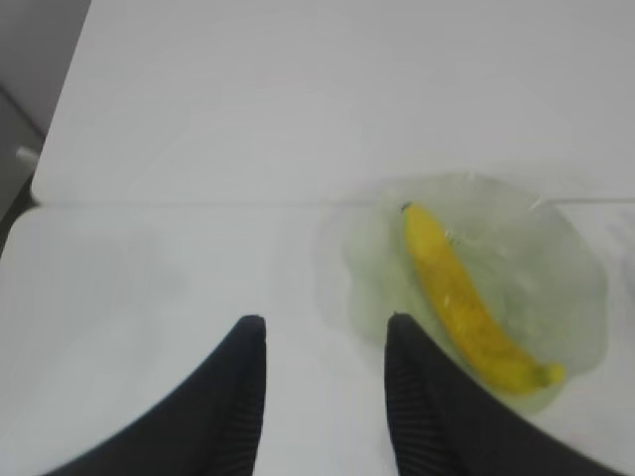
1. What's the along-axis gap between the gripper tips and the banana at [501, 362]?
Around 20.7 cm to go.
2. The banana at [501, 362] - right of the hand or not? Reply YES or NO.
YES.
